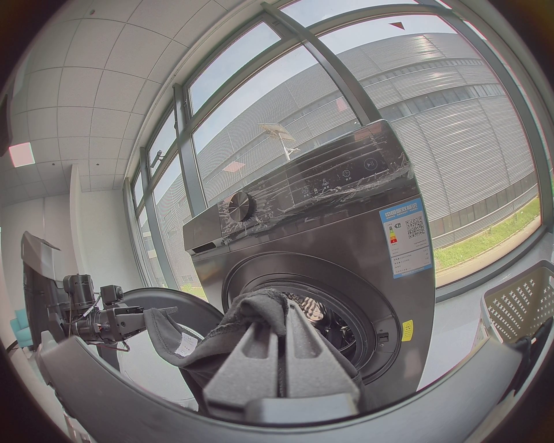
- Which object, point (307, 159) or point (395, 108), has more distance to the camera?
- It would be point (395, 108).
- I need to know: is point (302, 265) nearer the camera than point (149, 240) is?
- Yes.
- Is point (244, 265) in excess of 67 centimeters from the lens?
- No.
